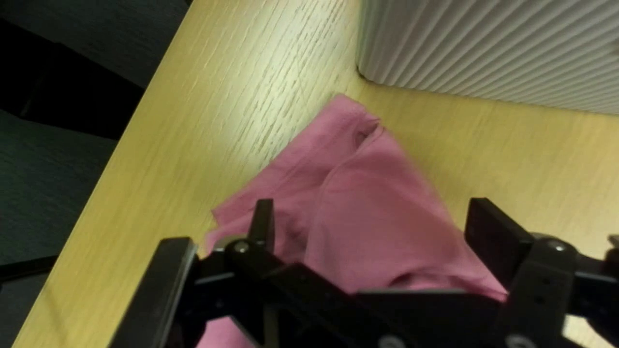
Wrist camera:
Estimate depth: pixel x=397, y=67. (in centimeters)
17.5 centimeters or so.
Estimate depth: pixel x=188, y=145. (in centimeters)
22.1 centimeters or so.
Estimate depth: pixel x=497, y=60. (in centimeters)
14.6 centimeters or so.
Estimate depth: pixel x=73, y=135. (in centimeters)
99.7 centimeters or so.
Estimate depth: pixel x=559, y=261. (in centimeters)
10.7 centimeters or so.
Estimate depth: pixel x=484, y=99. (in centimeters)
21.4 centimeters or so.
